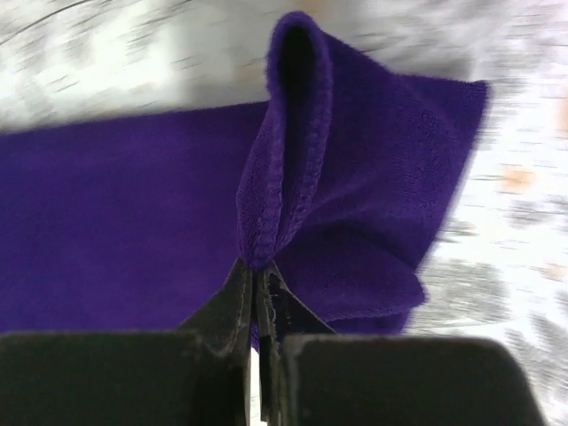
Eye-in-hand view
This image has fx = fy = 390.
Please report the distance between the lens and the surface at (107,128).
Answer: 19.8 centimeters
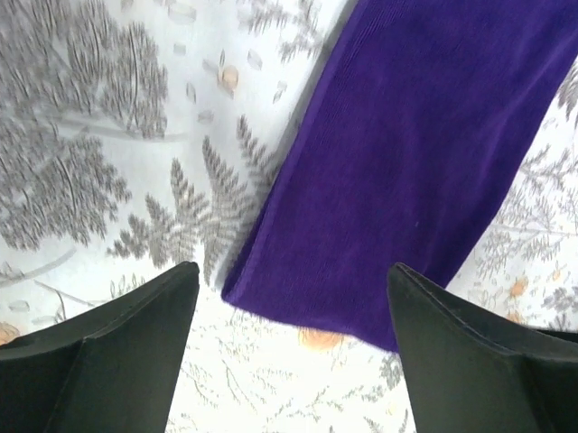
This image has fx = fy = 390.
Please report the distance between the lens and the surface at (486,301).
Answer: 30.9 centimeters
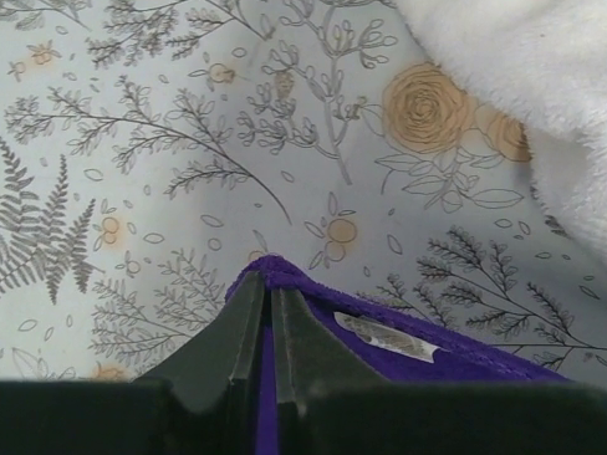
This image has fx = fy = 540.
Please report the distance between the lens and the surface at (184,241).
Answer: 26.1 centimeters
